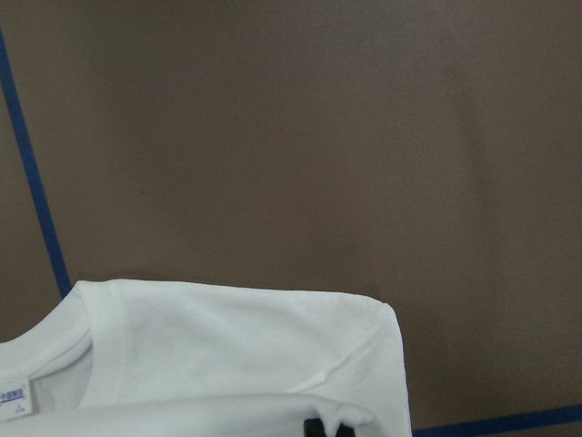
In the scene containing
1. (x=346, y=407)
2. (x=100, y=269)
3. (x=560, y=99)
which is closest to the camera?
(x=346, y=407)

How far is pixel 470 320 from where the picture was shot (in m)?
0.242

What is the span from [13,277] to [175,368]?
13.2 cm

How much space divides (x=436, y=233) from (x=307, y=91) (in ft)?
0.366

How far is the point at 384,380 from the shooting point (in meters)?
0.238

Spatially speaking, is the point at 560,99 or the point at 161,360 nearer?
the point at 560,99

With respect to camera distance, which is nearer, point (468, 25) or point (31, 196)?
point (468, 25)

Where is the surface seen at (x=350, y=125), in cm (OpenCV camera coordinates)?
(3.4, -5.4, 24.6)

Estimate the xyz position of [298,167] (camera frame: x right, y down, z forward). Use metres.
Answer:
(0.004, -0.030, 0.253)

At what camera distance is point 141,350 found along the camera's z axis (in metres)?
0.278

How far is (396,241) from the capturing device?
0.246 meters

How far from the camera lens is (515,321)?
0.238m

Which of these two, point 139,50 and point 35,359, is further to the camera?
point 35,359

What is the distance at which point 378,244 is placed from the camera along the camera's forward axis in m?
0.248

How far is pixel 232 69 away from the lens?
255 millimetres

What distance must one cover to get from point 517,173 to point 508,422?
0.472 feet

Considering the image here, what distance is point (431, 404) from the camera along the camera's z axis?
0.249m

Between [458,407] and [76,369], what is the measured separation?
0.249 m

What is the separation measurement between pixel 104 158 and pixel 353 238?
168 mm

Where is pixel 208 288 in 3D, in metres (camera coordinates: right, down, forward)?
(-0.053, 0.045, 0.267)

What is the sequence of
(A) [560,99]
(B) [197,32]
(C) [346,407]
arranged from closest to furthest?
(C) [346,407]
(A) [560,99]
(B) [197,32]

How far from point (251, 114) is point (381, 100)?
7.7cm

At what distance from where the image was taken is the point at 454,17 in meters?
0.232
